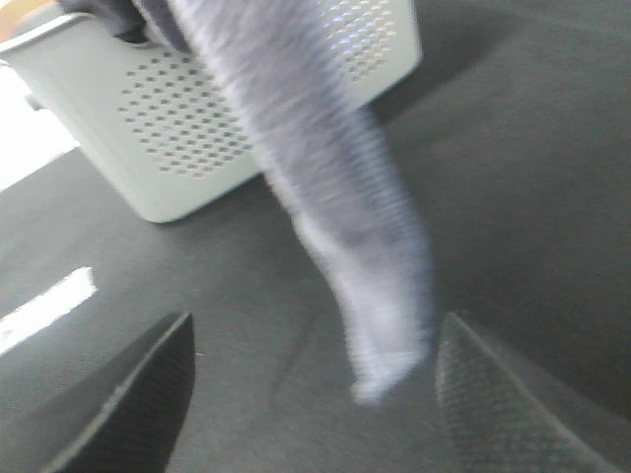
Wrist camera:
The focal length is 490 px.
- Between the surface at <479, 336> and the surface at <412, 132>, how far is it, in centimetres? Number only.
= 34.4
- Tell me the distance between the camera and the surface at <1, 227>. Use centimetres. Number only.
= 57.7
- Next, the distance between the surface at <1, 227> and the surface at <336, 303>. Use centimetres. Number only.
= 45.6
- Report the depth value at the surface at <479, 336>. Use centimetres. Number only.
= 9.8
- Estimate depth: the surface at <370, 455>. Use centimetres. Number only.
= 25.1
